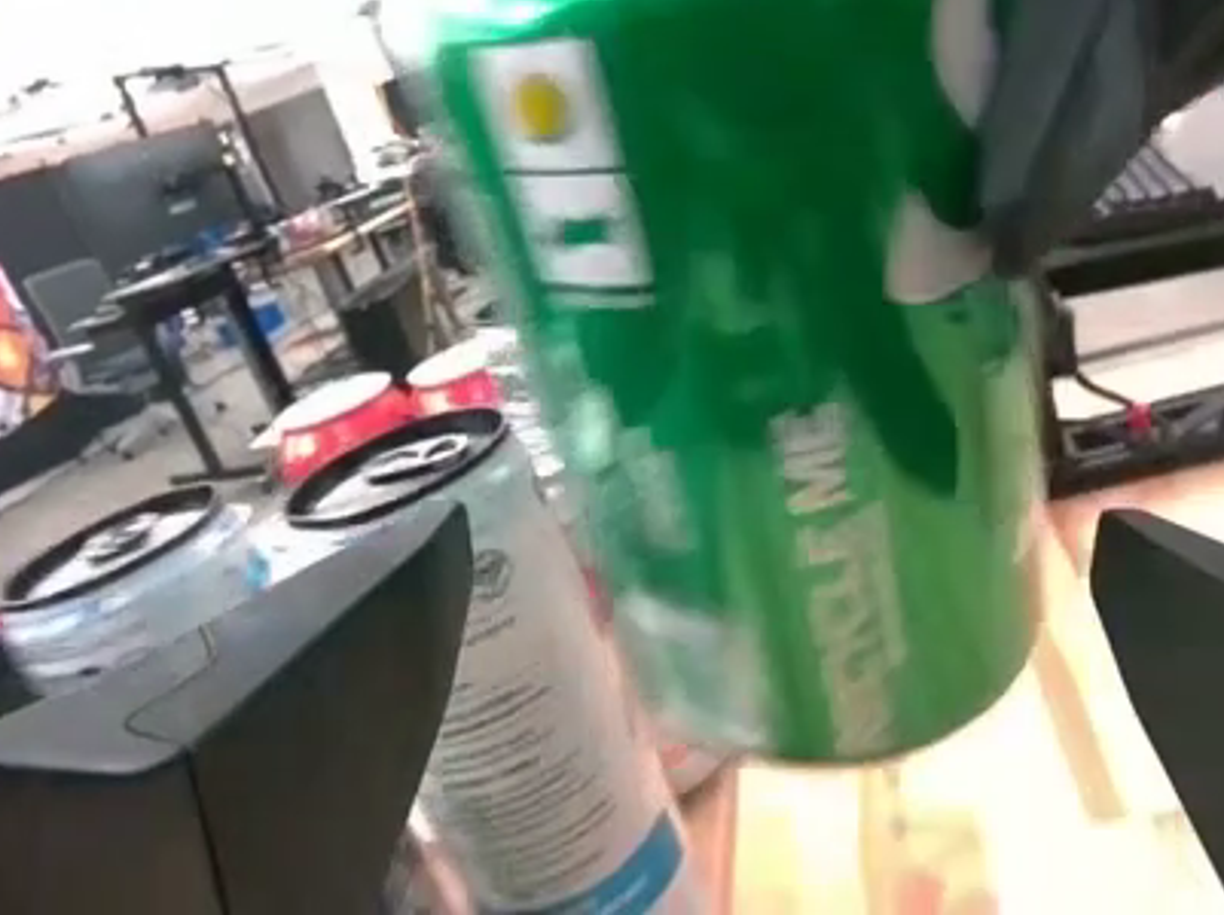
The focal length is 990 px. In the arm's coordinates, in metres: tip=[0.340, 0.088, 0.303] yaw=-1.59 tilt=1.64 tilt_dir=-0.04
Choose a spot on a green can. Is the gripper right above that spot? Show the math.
Green can: pixel (749, 337)
Going straight down, the gripper lands at: (814, 628)
Error right in the image: about 0.003 m
Error up in the image: about -0.011 m (measured in the arm's xy plane; from this camera angle, the point appears above the landing spot)
Image right, in the arm's axes = (cos(yaw), sin(yaw)) = (cos(-1.59), sin(-1.59)) = (-0.019, -1.000)
Image up, in the arm's axes = (-sin(yaw), cos(yaw)) = (1.000, -0.019)
Move = error right * image right + error up * image up = 0.003 * (-0.019, -1.000) + (-0.011) * (1.000, -0.019) = (-0.011, -0.003) m
Goal = tip + move = (0.340, 0.088) + (-0.011, -0.003) = (0.329, 0.085) m
Distance to move = sqrt((-0.011)^2 + (-0.003)^2) = 0.011 m
Lined up (within 0.02 m)? 0.011 < 0.02, so yes
